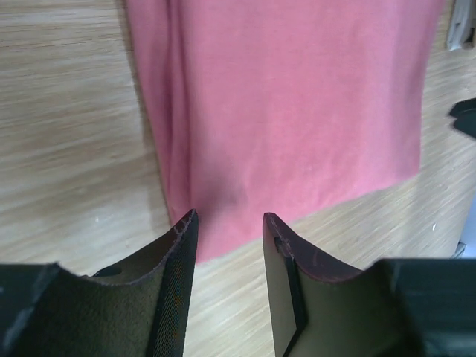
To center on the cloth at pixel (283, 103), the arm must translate right.
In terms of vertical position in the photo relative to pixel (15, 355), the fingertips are further up.
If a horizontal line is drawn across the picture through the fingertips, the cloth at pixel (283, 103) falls above it.
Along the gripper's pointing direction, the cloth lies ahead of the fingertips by 2.3 in.
